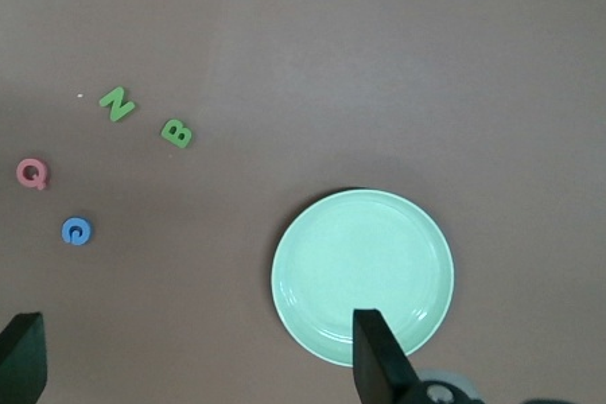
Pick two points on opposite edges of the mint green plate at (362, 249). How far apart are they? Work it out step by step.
True size ≈ 19.8 cm
Edges: (272, 293), (452, 257)
Size in the image = √((452 - 272)² + (293 - 257)²) = 184 px
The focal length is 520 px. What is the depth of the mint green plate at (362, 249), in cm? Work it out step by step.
Distance = focal length × true size / size in the image = 520 × 19.8 / 184 = 56.0 cm
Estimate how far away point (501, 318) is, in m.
0.586
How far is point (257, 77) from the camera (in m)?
0.578
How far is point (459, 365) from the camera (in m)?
0.590
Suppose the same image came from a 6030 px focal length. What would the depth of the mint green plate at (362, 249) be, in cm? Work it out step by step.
Distance = focal length × true size / size in the image = 6030 × 19.8 / 184 = 648.9 cm
